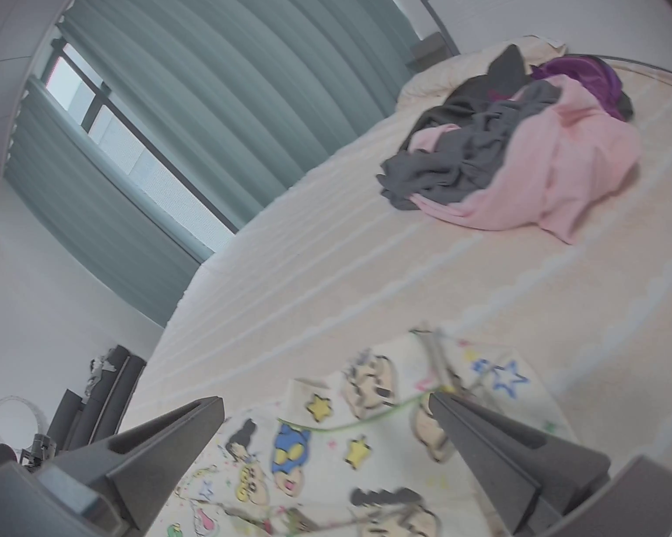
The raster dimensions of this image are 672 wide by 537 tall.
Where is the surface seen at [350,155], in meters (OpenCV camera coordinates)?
(0.059, -0.424, 0.811)

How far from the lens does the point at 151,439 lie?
0.139 ft

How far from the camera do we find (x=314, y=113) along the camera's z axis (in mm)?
1219

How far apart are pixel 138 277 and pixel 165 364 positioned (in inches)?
70.80

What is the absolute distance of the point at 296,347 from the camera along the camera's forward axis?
0.895 ft

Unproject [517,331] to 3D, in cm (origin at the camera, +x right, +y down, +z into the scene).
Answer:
(13.6, 4.4, 14.0)

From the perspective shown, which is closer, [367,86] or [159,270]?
[367,86]

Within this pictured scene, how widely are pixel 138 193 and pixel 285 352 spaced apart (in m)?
1.924

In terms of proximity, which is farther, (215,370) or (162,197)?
(162,197)

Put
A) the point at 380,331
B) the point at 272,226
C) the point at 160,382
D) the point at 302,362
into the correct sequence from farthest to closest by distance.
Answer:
1. the point at 272,226
2. the point at 160,382
3. the point at 302,362
4. the point at 380,331

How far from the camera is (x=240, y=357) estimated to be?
336 millimetres

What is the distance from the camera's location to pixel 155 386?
0.505 m

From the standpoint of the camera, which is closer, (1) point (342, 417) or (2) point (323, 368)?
(1) point (342, 417)

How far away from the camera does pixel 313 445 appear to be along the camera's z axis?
0.144 metres

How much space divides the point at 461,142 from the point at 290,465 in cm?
37.7

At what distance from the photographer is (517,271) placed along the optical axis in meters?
0.169

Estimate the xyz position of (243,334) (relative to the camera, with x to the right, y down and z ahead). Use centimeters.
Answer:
(-16.9, 12.0, 38.4)

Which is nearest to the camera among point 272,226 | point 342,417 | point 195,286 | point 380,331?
point 342,417

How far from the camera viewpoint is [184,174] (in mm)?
1371

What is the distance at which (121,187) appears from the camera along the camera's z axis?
1.253 meters

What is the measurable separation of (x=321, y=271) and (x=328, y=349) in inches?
6.00

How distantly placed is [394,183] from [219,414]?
0.373 m
